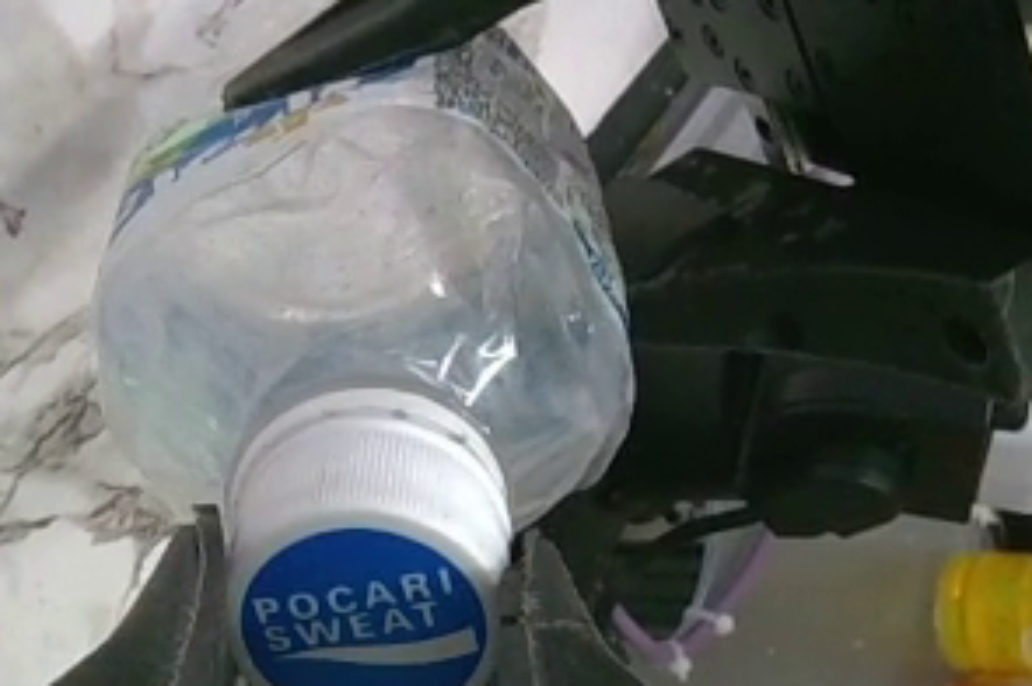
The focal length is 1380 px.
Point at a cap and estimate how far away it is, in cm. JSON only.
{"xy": [369, 505], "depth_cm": 13.5}
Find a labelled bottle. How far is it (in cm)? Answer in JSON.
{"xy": [1030, 617], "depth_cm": 74.9}
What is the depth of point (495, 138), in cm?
18.3
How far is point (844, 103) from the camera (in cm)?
20.8
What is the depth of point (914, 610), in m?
0.76
